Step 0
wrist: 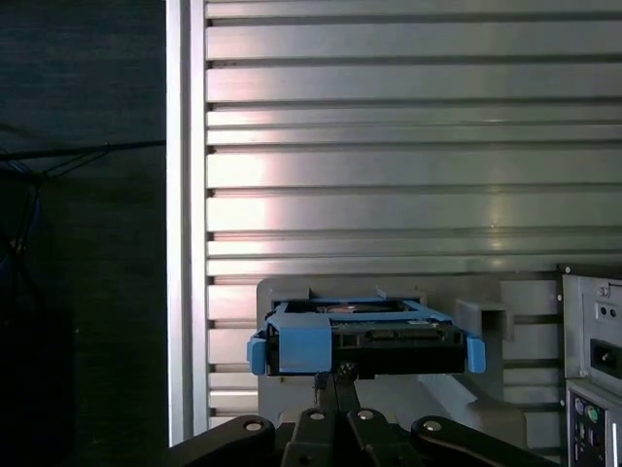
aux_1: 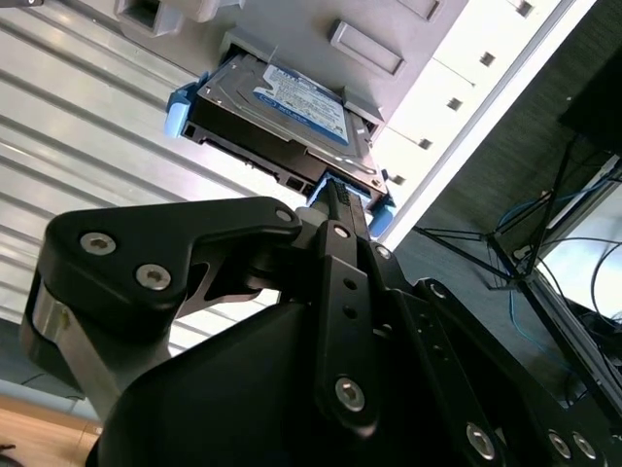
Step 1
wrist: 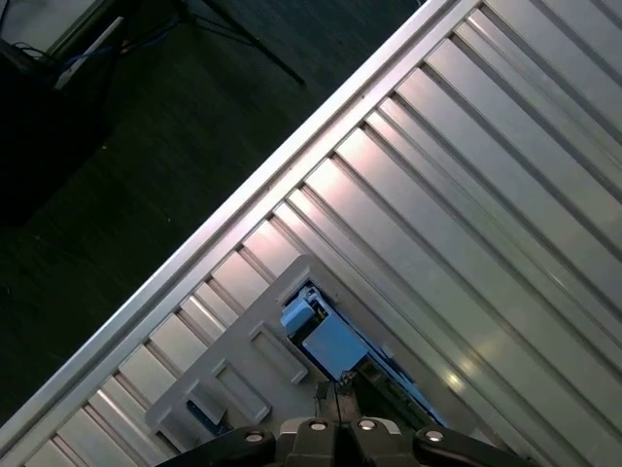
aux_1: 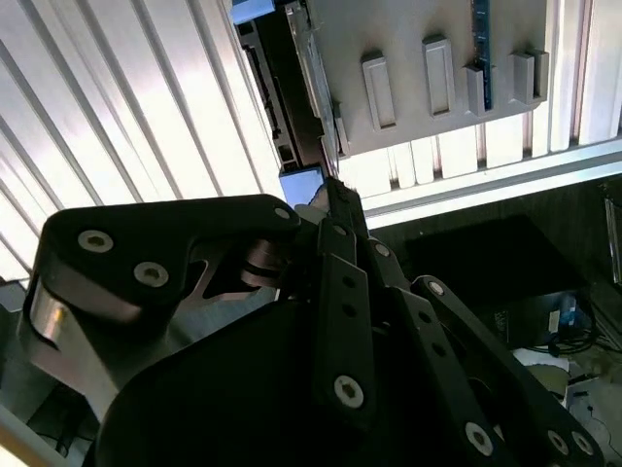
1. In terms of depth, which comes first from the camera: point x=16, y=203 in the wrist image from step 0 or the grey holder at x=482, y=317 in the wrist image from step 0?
The grey holder at x=482, y=317 in the wrist image from step 0
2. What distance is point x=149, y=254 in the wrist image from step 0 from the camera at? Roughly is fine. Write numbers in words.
One thousand one hundred seventy-eight millimetres
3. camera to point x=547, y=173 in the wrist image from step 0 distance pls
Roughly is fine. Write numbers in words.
Three hundred forty-nine millimetres
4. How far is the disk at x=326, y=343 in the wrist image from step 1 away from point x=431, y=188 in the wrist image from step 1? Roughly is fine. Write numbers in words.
Two hundred fourteen millimetres
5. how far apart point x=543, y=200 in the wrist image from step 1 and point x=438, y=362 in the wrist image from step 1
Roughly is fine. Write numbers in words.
One hundred seventy-seven millimetres
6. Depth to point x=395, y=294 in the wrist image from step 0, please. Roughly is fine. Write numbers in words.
Three hundred sixteen millimetres
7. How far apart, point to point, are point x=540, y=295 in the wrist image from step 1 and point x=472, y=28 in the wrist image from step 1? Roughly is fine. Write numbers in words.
Two hundred fifty-three millimetres
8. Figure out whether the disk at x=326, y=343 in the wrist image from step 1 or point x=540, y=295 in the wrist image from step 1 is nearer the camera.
The disk at x=326, y=343 in the wrist image from step 1
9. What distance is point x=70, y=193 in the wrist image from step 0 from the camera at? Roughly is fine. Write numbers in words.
One thousand one hundred eighty-nine millimetres
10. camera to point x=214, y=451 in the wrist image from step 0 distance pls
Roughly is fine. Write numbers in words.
Ninety-two millimetres
